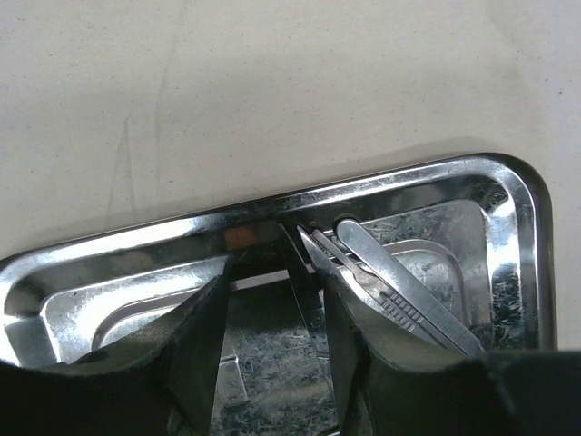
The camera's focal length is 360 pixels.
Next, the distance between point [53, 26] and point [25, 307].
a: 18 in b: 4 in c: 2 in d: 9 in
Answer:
b: 4 in
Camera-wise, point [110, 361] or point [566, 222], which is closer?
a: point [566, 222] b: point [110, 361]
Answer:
b: point [110, 361]
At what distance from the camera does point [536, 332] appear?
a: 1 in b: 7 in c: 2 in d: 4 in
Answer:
b: 7 in
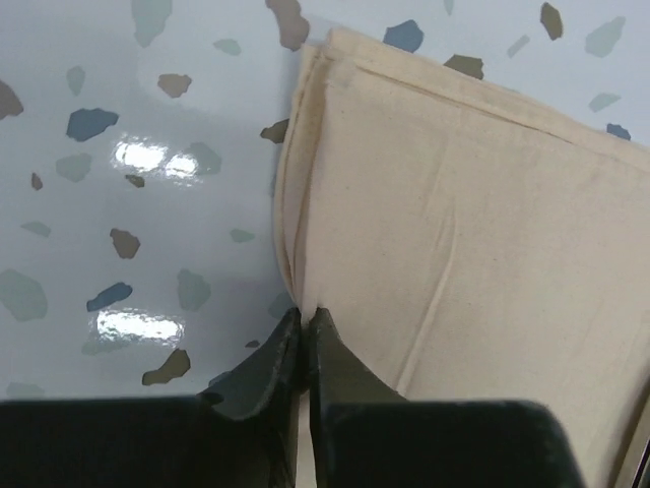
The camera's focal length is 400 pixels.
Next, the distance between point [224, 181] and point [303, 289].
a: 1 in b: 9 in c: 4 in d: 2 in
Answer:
d: 2 in
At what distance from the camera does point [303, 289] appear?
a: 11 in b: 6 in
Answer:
b: 6 in
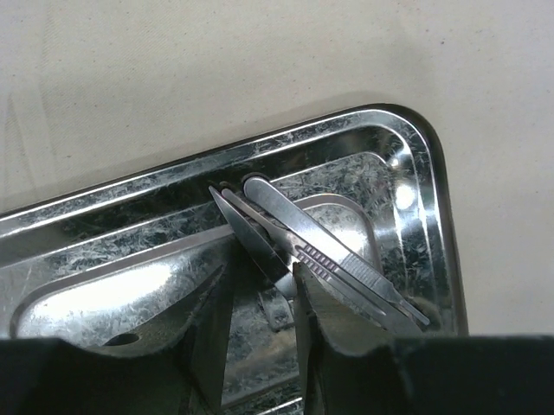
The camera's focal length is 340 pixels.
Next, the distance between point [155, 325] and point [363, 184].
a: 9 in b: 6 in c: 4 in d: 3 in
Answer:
c: 4 in
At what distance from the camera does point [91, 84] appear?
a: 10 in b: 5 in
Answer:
b: 5 in
